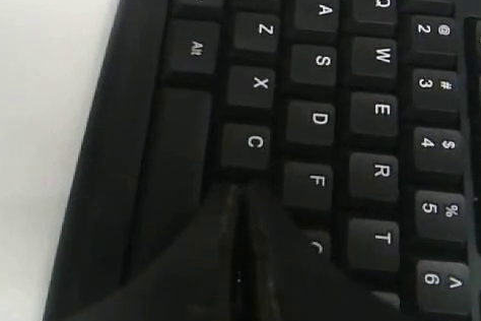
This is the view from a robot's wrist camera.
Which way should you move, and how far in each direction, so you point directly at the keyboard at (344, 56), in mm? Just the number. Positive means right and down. (34, -33)
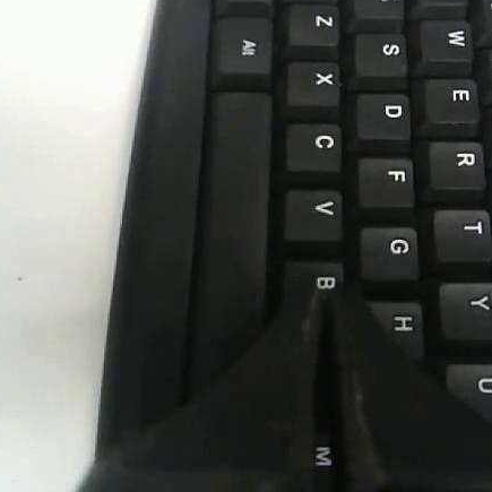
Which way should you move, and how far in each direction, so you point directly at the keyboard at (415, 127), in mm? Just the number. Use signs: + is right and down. (26, -39)
